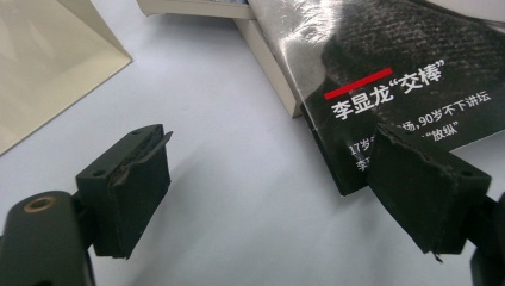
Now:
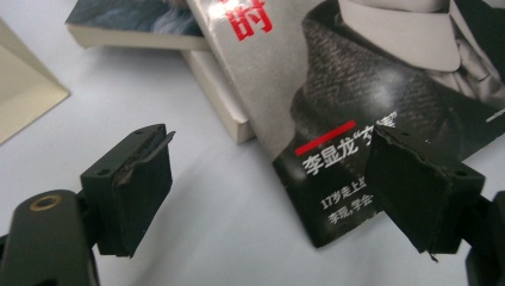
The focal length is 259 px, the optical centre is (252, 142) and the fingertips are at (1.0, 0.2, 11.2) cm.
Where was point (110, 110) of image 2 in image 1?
[168, 76]
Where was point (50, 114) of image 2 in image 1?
[114, 79]
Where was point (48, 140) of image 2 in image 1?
[111, 102]
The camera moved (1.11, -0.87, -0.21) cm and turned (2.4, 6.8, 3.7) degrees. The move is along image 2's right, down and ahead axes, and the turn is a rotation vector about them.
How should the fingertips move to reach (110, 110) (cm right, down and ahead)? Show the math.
Match in image 1: (168, 76)
Lens distortion: small
With the camera's turn undone = (168, 76) rotated by (-2.4, -6.8, -3.7) degrees = (130, 91)
Disparity in x = 130 - 110 = 20 px
Pixels from centre = 130 - 252 = -122 px
Depth = (focal length * move right - pixels from centre * move ahead) / disparity = (259 * 1.11 - (-122) * (-0.21)) / 20 = (287.49 - 25.62) / 20 = 261.87 / 20 = 13.1 cm
Right of the camera = (x - centre x) * depth / focal length = (110 - 252) * 13.1 / 259 = -7.2 cm
Down from the camera = (y - centre y) * depth / focal length = (110 - 142) * 13.1 / 259 = -1.6 cm
Offset = (right, down, depth) - fingertips = (-7.2, -1.6, 13.1) - (1.0, 0.2, 11.2) = (-8.2, -1.8, 1.9) cm
Would the fingertips close on that exact spot? no
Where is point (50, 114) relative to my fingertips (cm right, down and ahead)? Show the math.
Match in image 1: (114, 79)
Lens distortion: small
With the camera's turn undone = (114, 79) rotated by (-2.4, -6.8, -3.7) degrees = (69, 97)
Disparity in x = 69 - 50 = 19 px
Pixels from centre = 69 - 252 = -183 px
Depth = (focal length * move right - pixels from centre * move ahead) / disparity = (259 * 1.11 - (-183) * (-0.21)) / 19 = (287.49 - 38.43) / 19 = 249.06 / 19 = 13.1 cm
Right of the camera = (x - centre x) * depth / focal length = (50 - 252) * 13.1 / 259 = -10.2 cm
Down from the camera = (y - centre y) * depth / focal length = (114 - 142) * 13.1 / 259 = -1.4 cm
Offset = (right, down, depth) - fingertips = (-10.2, -1.4, 13.1) - (1.0, 0.2, 11.2) = (-11.2, -1.6, 1.9) cm
Would the fingertips close on that exact spot? no
